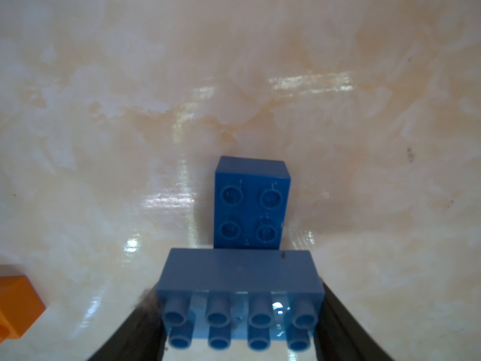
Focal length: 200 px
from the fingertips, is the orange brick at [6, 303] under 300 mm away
Yes
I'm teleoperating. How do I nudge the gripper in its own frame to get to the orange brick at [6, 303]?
145 mm to the left, 36 mm down, 16 mm forward
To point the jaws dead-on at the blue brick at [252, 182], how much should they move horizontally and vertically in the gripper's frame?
6 mm to the right, 50 mm up
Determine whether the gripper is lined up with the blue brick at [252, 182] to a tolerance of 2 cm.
No
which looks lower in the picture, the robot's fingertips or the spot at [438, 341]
The spot at [438, 341]
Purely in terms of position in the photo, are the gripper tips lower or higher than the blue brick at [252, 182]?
Lower
